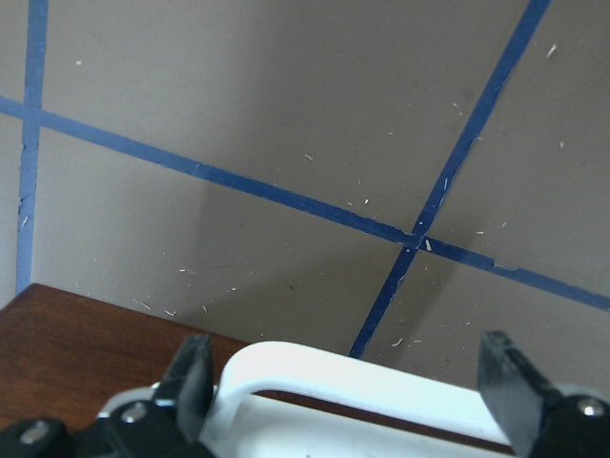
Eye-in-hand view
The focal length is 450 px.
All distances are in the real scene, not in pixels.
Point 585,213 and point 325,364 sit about 0.194 m from each other.
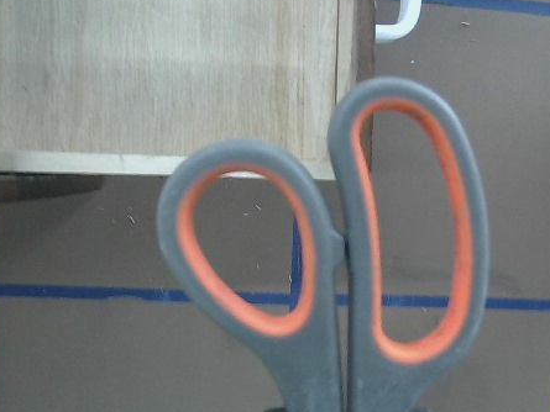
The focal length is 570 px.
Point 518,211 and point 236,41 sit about 0.283 m from each other.
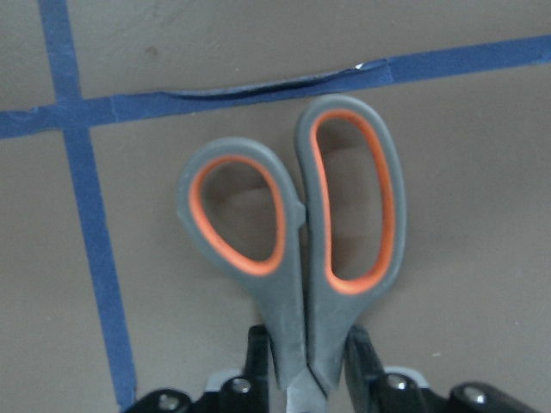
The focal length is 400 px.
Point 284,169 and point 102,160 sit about 0.069 m from each other.
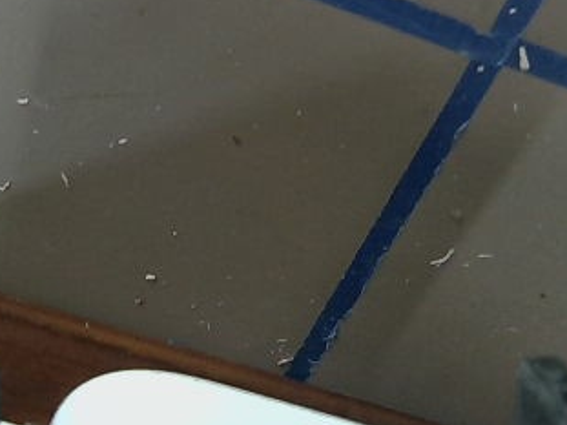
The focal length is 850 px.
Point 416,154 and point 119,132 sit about 0.100 m from each other.
